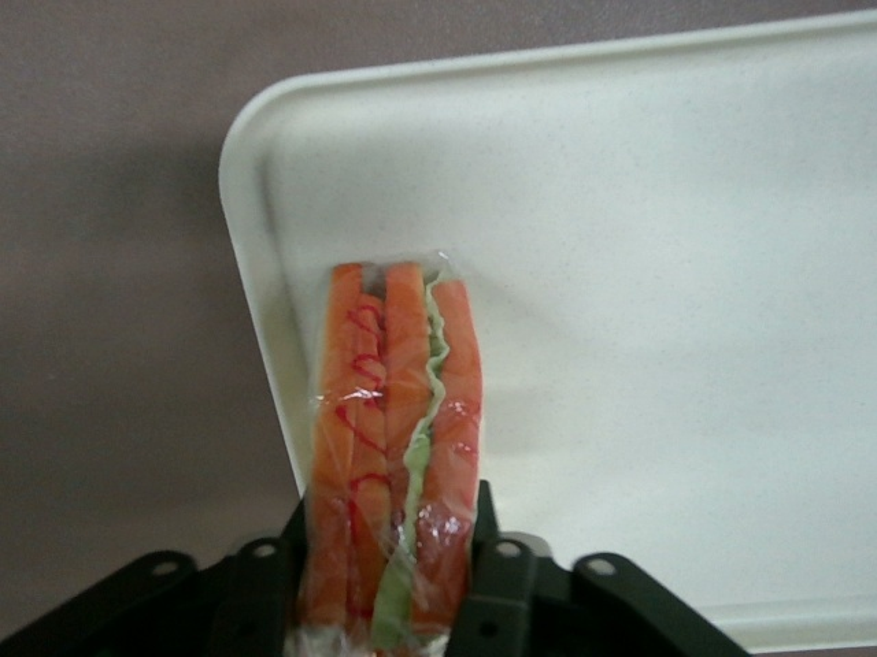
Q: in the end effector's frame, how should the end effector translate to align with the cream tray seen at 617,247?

Right 0.074 metres, then up 0.079 metres

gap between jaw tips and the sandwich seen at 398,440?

0.034 metres

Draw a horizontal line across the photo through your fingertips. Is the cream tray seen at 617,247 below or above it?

Above

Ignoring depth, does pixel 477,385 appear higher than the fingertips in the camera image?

Yes

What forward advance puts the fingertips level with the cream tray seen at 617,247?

0.036 metres

